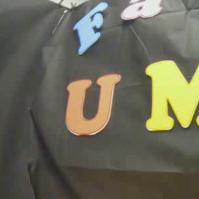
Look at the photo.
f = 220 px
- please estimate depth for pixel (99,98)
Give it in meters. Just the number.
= 0.994
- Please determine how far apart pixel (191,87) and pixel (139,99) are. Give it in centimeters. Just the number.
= 21.9
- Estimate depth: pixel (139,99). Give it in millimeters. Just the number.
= 865
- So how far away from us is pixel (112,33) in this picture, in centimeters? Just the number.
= 108.7
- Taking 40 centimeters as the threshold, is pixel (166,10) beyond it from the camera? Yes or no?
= Yes
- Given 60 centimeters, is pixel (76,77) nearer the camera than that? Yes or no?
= No
